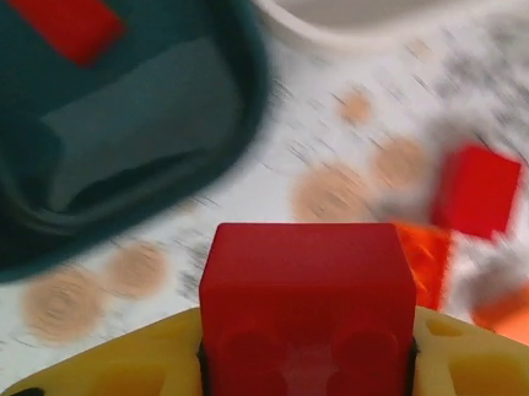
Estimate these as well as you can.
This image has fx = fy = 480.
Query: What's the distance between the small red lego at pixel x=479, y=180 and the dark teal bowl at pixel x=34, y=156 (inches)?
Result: 8.8 inches
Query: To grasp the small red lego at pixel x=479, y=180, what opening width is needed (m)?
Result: 0.035 meters
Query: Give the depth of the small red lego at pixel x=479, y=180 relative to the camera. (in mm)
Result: 225 millimeters
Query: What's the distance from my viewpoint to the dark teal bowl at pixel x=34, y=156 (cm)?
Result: 24.5 centimeters
